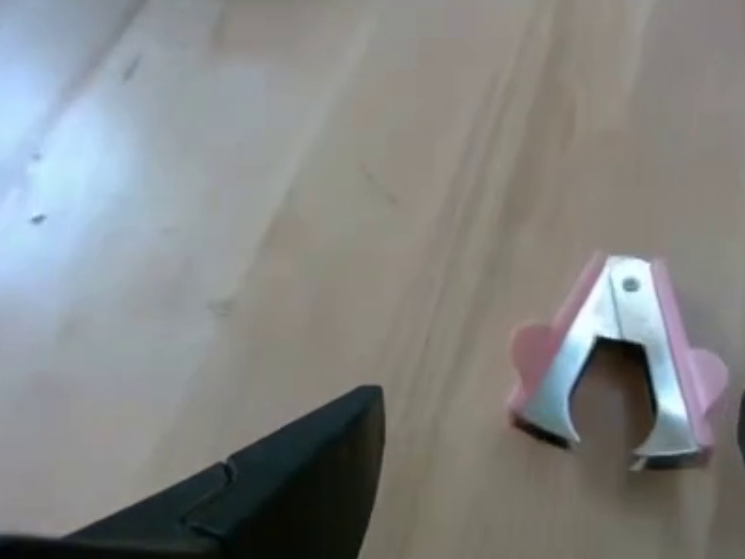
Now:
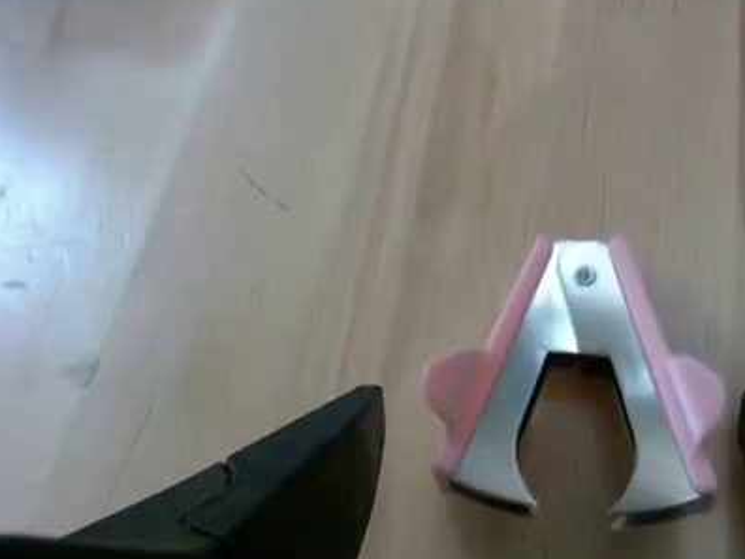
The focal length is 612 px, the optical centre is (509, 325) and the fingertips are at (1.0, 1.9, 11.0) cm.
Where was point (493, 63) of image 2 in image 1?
[573, 108]
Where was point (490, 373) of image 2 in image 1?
[553, 345]
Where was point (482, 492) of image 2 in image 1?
[540, 427]
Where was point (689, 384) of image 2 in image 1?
[702, 370]
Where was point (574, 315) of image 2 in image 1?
[620, 312]
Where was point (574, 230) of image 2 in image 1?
[624, 248]
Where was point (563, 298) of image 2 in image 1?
[612, 298]
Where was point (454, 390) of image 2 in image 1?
[528, 352]
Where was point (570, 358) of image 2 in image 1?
[614, 342]
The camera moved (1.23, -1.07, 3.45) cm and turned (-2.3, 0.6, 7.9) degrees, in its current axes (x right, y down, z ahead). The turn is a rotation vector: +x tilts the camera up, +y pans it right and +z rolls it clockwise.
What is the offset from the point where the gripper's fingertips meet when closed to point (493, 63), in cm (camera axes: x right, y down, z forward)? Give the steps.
In image 1: (573, 108)
Lens distortion: small
Corrected for the turn = (573, 108) rotated by (2.3, -0.6, -7.9) degrees = (535, 74)
Shift in x = 535 − 493 = 42 px
Pixels from centre = 535 − 509 = 26 px
Depth = (focal length × move right − pixels from centre × move ahead) / shift = (612 × 1.23 − 26 × 3.45) / 42 = (752.76 − 89.7) / 42 = 663.06 / 42 = 15.8 cm
Right of the camera = (x − centre x) × depth / focal length = (493 − 509) × 15.8 / 612 = -0.4 cm
Down from the camera = (y − centre y) × depth / focal length = (63 − 325) × 15.8 / 612 = -6.8 cm
From the fingertips = (right, down, depth) − fingertips = (-0.4, -6.8, 15.8) − (1.0, 1.9, 11.0) = (-1.4, -8.7, 4.8) cm
Would closing now pinch that exact spot? no
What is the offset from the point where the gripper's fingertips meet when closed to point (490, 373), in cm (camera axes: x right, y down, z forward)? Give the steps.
In image 1: (553, 345)
Lens distortion: small
Corrected for the turn = (553, 345) rotated by (2.3, -0.6, -7.9) degrees = (547, 315)
Shift in y = 315 − 373 = -58 px
Pixels from centre = 315 − 325 = -10 px
Depth = (focal length × move down − pixels from centre × move ahead) / shift = (612 × (-1.07) − (-10) × 3.45) / (-58) = (-654.84 − (-34.5)) / (-58) = -620.34 / (-58) = 10.7 cm
Right of the camera = (x − centre x) × depth / focal length = (490 − 509) × 10.7 / 612 = -0.3 cm
Down from the camera = (y − centre y) × depth / focal length = (373 − 325) × 10.7 / 612 = 0.8 cm
From the fingertips = (right, down, depth) − fingertips = (-0.3, 0.8, 10.7) − (1.0, 1.9, 11.0) = (-1.3, -1.1, -0.3) cm
Would closing now pinch that exact spot? maybe
